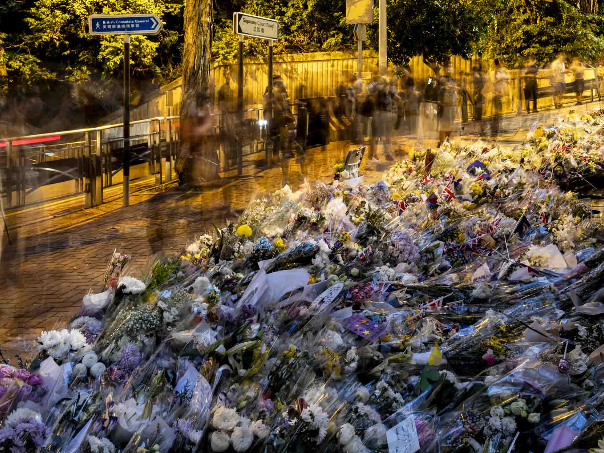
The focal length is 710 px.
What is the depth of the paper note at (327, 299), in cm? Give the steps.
Edge pixels: (312, 310), (343, 282)
True size ≈ 17.6 cm
Apparent size = √((343 - 312)² + (310 - 282)²) = 42 px
Distance = focal length × true size / apparent size = 710 × 17.6 / 42 = 297.5 cm
